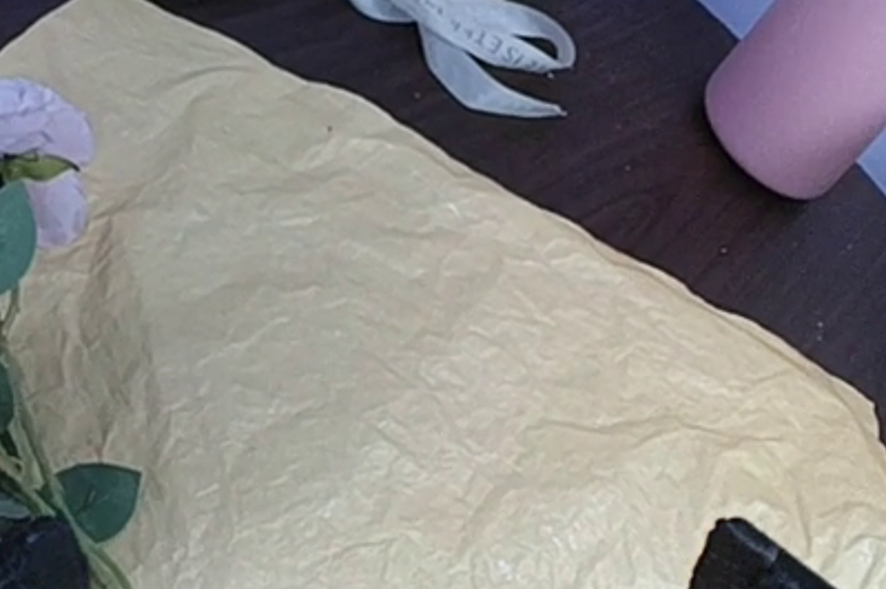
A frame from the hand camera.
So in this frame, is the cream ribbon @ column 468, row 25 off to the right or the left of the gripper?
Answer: Right.
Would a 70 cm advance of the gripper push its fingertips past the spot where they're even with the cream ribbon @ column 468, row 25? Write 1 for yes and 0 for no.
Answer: 1
